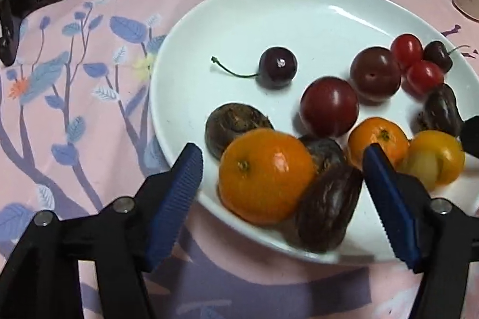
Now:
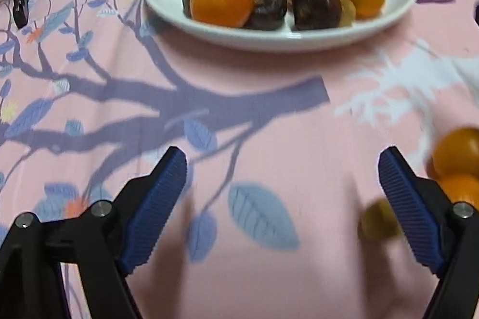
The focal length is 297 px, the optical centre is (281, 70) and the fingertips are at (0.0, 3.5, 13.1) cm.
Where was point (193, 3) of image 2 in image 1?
[224, 176]
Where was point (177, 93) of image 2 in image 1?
[192, 271]
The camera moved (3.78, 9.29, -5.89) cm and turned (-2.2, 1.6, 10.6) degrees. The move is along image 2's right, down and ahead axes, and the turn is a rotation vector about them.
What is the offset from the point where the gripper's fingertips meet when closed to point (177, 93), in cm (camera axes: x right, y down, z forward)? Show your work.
Same point in image 1: (192, 271)
Lens distortion: too large to triangulate
Depth by eye ≈ 18.9 cm
Right of the camera ≈ -6.9 cm
Down from the camera ≈ 1.5 cm
Offset = (right, down, depth) - fingertips = (-6.9, 1.5, 18.9) - (0.0, 3.5, 13.1) = (-6.9, -2.0, 5.8) cm
Between the fingers? no
